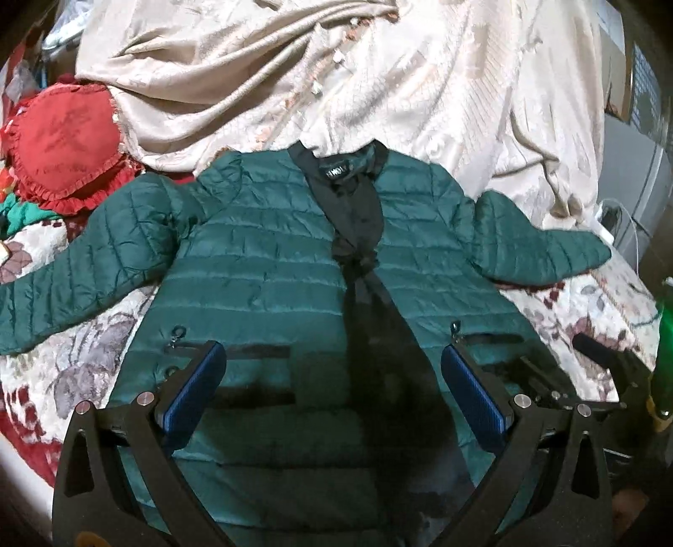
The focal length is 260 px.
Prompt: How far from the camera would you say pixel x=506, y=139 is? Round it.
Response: Approx. 44 centimeters

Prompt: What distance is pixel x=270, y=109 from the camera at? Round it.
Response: Approx. 41 centimeters

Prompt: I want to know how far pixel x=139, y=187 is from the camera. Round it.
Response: Approx. 26 centimeters

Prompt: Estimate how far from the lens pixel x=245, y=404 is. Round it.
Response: Approx. 15 centimeters

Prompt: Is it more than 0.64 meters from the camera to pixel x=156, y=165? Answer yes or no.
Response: No

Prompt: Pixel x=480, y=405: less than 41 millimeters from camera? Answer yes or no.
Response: No

